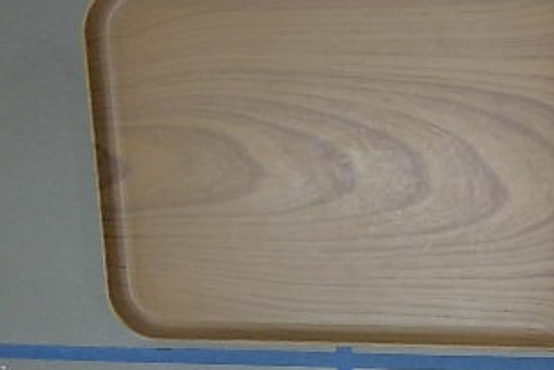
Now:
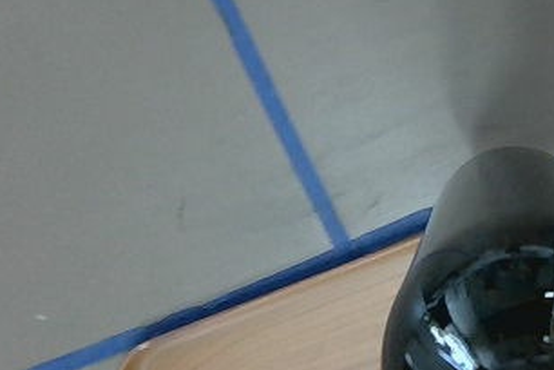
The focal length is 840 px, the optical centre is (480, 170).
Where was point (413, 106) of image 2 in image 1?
out of view
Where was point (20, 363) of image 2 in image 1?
out of view
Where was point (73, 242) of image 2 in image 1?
out of view
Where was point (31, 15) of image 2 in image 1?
out of view
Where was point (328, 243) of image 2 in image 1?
out of view
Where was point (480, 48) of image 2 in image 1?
out of view
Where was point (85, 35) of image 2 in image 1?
out of view
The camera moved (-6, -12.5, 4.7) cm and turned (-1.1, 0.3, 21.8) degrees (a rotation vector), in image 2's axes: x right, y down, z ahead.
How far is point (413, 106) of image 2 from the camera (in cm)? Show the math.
Match in image 1: out of view, so can't triangulate
Depth ≈ 41.7 cm
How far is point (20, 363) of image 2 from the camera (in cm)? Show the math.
Match in image 1: out of view, so can't triangulate
Depth ≈ 45.2 cm
